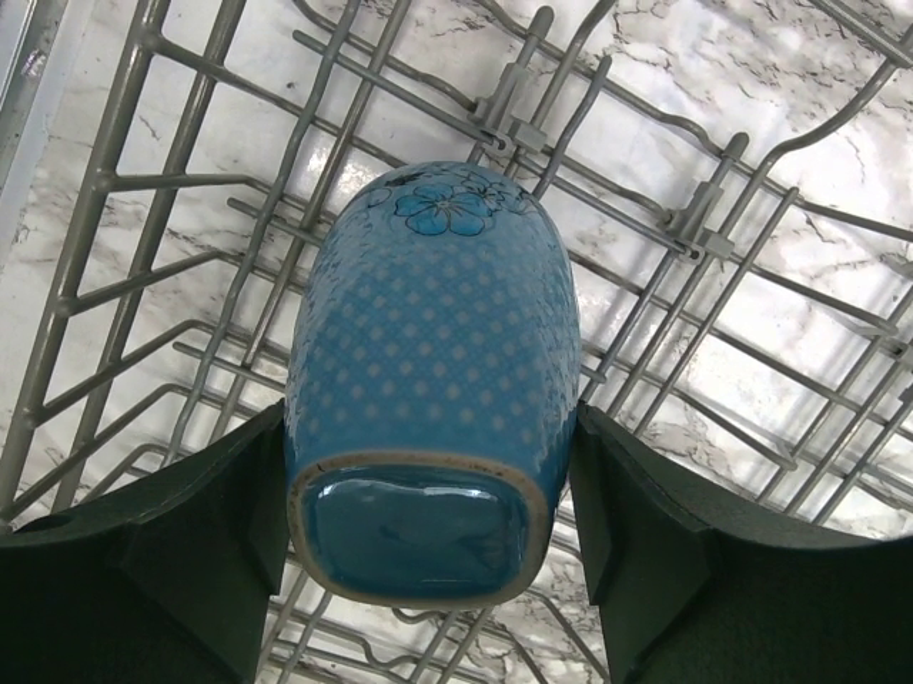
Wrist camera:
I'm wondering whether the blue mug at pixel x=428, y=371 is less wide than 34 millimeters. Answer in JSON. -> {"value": false}
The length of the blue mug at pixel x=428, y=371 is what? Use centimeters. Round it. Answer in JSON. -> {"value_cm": 11}
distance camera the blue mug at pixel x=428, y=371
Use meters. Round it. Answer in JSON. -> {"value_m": 0.11}
